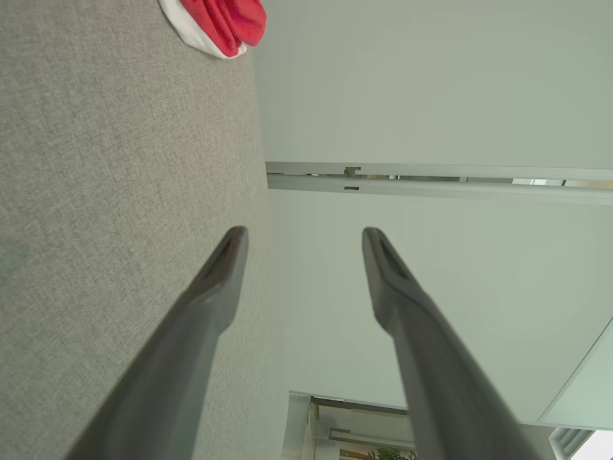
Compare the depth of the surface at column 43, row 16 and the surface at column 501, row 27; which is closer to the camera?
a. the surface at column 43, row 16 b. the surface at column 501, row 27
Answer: a. the surface at column 43, row 16
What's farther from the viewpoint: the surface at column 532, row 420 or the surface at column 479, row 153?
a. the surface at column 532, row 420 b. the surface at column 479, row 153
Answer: a. the surface at column 532, row 420
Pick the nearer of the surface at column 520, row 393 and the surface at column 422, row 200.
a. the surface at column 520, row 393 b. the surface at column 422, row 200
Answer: b. the surface at column 422, row 200
